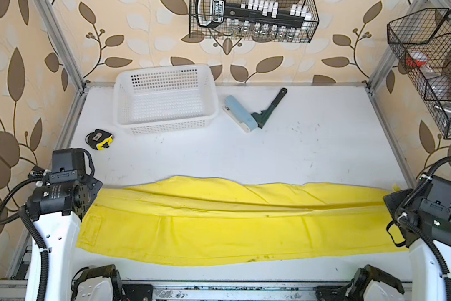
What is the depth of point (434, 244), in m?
0.51
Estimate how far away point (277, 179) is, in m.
0.95
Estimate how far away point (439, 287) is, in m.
0.46
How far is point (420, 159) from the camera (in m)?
1.01
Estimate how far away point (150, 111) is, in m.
1.15
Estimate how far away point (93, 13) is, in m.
1.03
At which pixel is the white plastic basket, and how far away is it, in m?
(177, 99), 1.185 m
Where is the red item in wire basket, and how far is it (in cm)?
(409, 61), 83.7 cm
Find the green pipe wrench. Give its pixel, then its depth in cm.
(262, 117), 111.2 cm
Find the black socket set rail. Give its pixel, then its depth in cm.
(212, 6), 86.0 cm
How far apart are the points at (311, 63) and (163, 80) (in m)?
0.58
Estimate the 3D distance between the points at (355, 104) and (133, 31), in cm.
87.1
